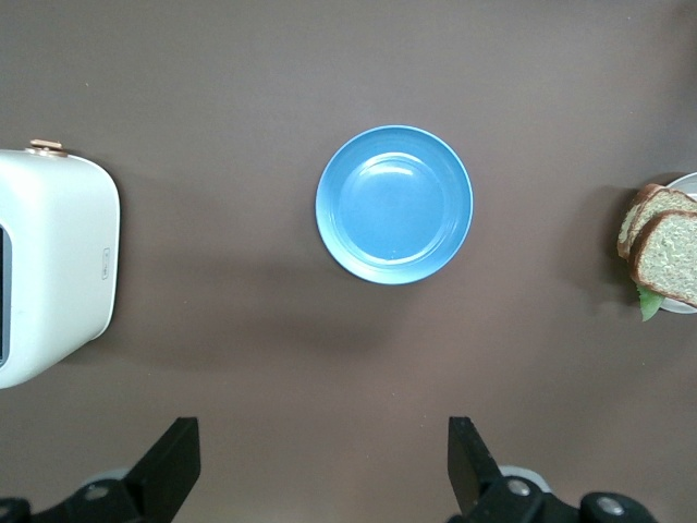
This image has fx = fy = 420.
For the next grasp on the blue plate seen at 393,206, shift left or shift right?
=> Right
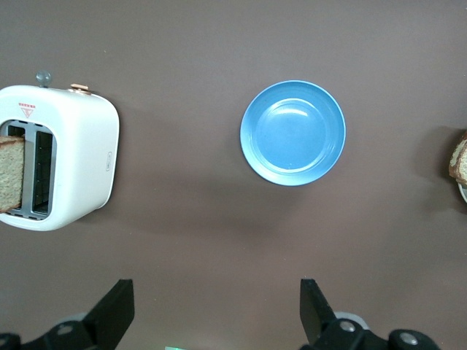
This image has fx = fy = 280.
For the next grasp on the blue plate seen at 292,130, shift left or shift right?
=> Right
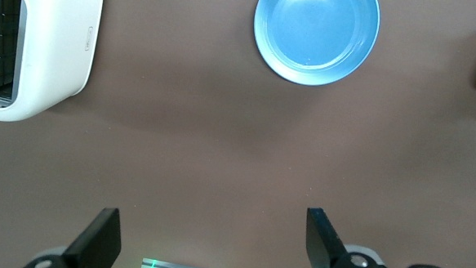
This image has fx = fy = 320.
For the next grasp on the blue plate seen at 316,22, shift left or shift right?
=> Right
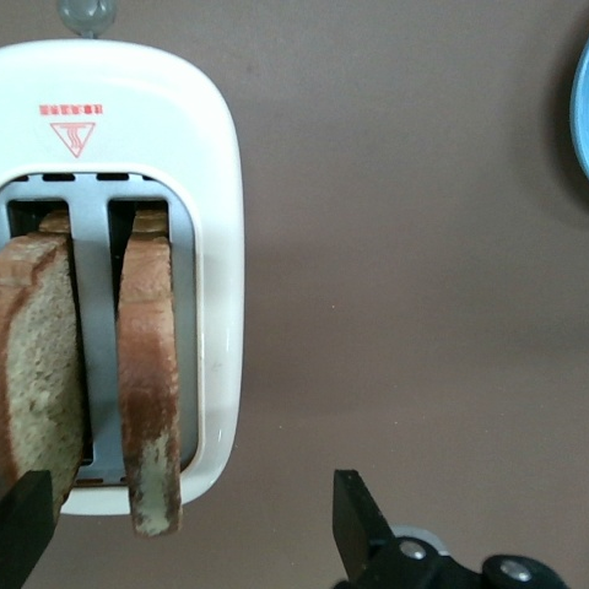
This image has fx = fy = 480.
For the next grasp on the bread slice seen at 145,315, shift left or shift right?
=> Left
